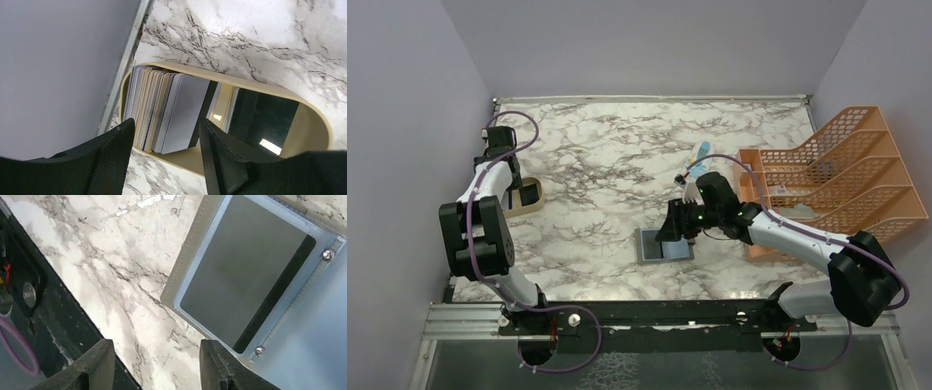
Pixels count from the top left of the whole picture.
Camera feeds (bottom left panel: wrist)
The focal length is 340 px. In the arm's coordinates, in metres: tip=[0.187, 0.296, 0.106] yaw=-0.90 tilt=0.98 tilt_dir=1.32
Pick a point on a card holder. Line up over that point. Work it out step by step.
Card holder: at (342, 324)
Where the gripper would land: (249, 317)
Error right in the image ≈ 0.053 m
Error up in the image ≈ 0.004 m
Image right, in the arm's axes = (cos(yaw), sin(yaw)) = (cos(-0.90), sin(-0.90)) = (0.622, -0.783)
Image up, in the arm's axes = (-sin(yaw), cos(yaw)) = (0.783, 0.622)
Move = error right × image right + error up × image up = 0.053 × (0.622, -0.783) + 0.004 × (0.783, 0.622) = (0.036, -0.039) m
Target = tip + move = (0.187, 0.296) + (0.036, -0.039) = (0.223, 0.257) m
Distance to move = √(0.036² + (-0.039)²) = 0.053 m
Lined up before the move (within 0.02 m)? 0.053 ≥ 0.02, so no
